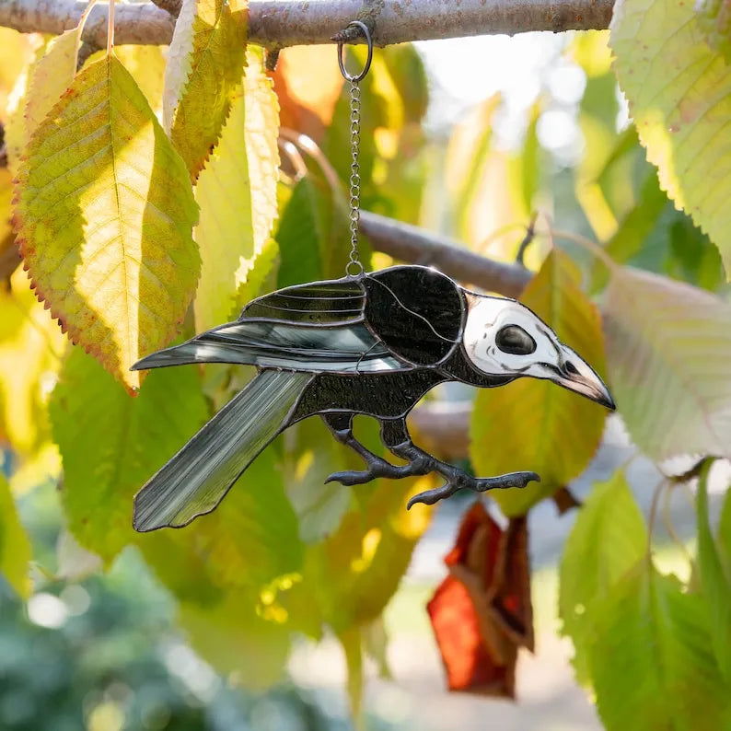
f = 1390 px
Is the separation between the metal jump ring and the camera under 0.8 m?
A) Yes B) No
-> A
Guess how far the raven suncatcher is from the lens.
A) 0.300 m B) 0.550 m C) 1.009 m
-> B
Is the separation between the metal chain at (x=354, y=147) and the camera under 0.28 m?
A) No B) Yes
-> A
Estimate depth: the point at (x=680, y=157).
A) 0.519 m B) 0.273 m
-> A
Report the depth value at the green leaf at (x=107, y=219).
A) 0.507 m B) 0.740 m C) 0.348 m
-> A
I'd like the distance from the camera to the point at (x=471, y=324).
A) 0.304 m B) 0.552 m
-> B
